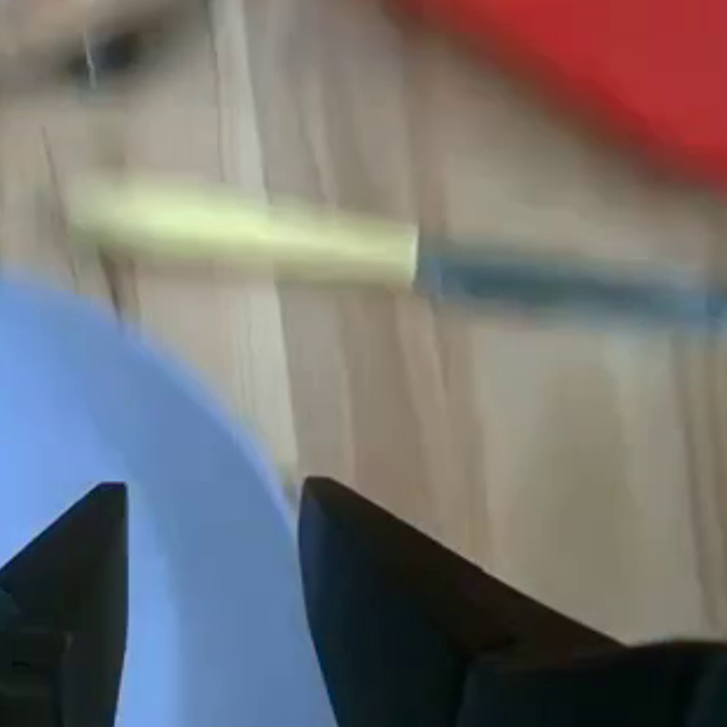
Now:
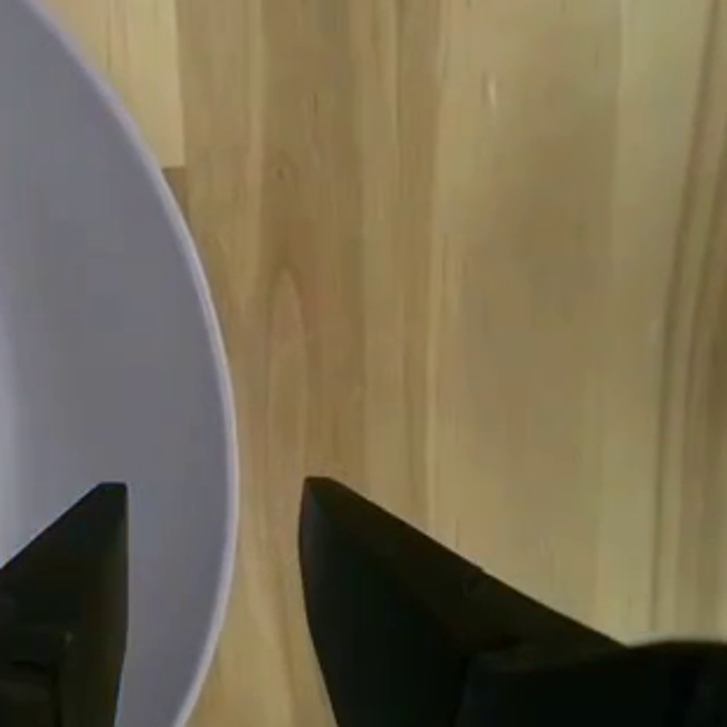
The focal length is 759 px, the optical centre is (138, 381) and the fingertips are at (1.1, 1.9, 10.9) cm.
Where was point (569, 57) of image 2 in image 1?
[574, 399]
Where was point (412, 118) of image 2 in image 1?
[463, 444]
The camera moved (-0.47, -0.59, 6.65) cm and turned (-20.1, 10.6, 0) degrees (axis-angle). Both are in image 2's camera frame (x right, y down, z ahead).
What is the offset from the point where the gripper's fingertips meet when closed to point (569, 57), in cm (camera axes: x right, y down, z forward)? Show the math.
In image 1: (574, 399)
Lens distortion: small
Without the rotation = (574, 399) rotated by (20.1, -10.6, 0) degrees = (420, 133)
Disparity in x = 420 − 569 = -149 px
Pixels from centre = 420 − 138 = 282 px
Depth = (focal length × move right − pixels from centre × move ahead) / disparity = (759 × (-0.47) − 282 × 6.65) / (-149) = (-356.73 − 1875.3) / (-149) = -2232.03 / (-149) = 15.0 cm
Right of the camera = (x − centre x) × depth / focal length = (569 − 138) × 15.0 / 759 = 8.5 cm
Down from the camera = (y − centre y) × depth / focal length = (57 − 381) × 15.0 / 759 = -6.4 cm
From the fingertips = (right, down, depth) − fingertips = (8.5, -6.4, 15.0) − (1.1, 1.9, 10.9) = (7.4, -8.3, 4.1) cm
Between the fingers? no
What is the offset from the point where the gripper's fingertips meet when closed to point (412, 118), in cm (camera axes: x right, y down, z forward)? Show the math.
In image 1: (463, 444)
Lens distortion: small
Without the rotation = (463, 444) rotated by (20.1, -10.6, 0) degrees = (314, 176)
Disparity in x = 314 − 412 = -98 px
Pixels from centre = 314 − 138 = 176 px
Depth = (focal length × move right − pixels from centre × move ahead) / disparity = (759 × (-0.47) − 176 × 6.65) / (-98) = (-356.73 − 1170.4) / (-98) = -1527.13 / (-98) = 15.6 cm
Right of the camera = (x − centre x) × depth / focal length = (412 − 138) × 15.6 / 759 = 5.6 cm
Down from the camera = (y − centre y) × depth / focal length = (118 − 381) × 15.6 / 759 = -5.4 cm
From the fingertips = (right, down, depth) − fingertips = (5.6, -5.4, 15.6) − (1.1, 1.9, 10.9) = (4.5, -7.3, 4.7) cm
Between the fingers? no
